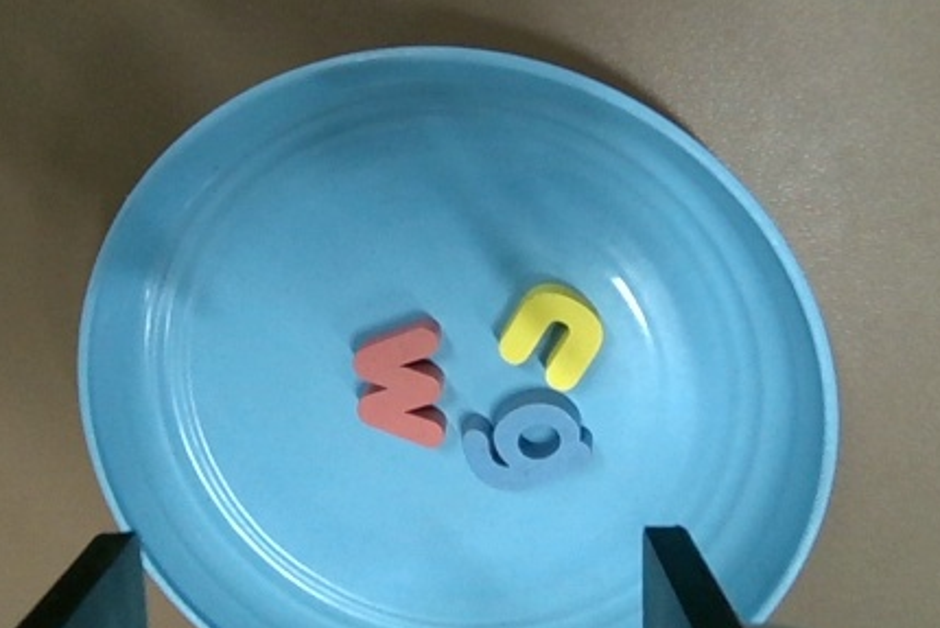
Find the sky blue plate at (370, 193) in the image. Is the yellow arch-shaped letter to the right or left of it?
right
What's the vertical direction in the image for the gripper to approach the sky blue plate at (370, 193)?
up
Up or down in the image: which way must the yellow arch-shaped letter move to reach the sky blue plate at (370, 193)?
up
